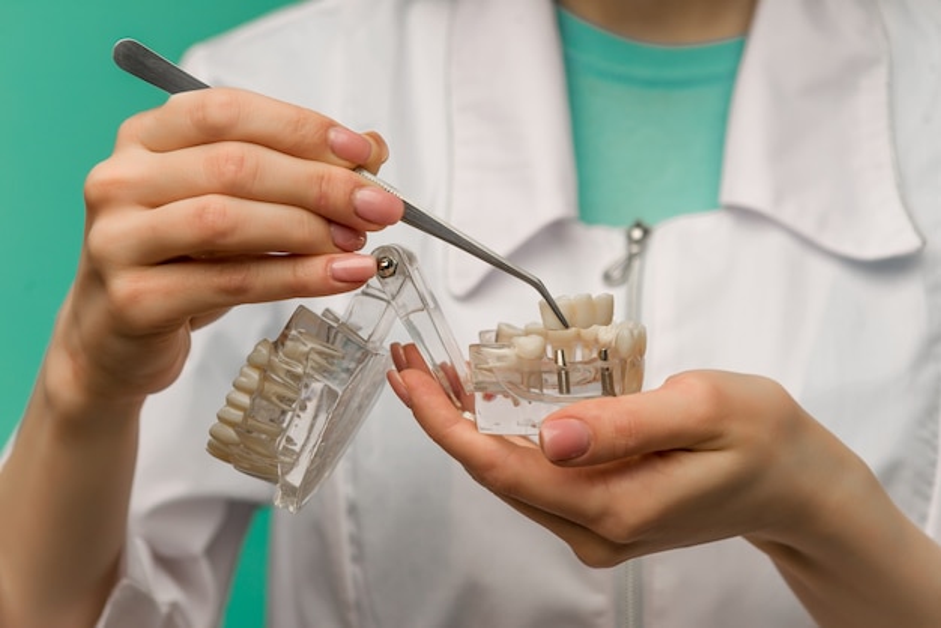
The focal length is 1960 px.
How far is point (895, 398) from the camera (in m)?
0.649
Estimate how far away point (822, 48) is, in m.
0.689
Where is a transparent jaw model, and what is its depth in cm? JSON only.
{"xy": [354, 365], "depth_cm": 57.3}
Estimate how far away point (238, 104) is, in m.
0.529
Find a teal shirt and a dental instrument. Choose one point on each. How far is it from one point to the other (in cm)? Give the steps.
Teal shirt: at (647, 122), depth ≈ 70.4 cm
Dental instrument: at (411, 215), depth ≈ 53.6 cm
Offset across the image ≈ 9.0 cm
Depth offset = 70.4 - 53.6 = 16.8 cm
Distance = √(offset across the image² + depth offset²) = √(9.0² + 16.8²) = 19.1 cm
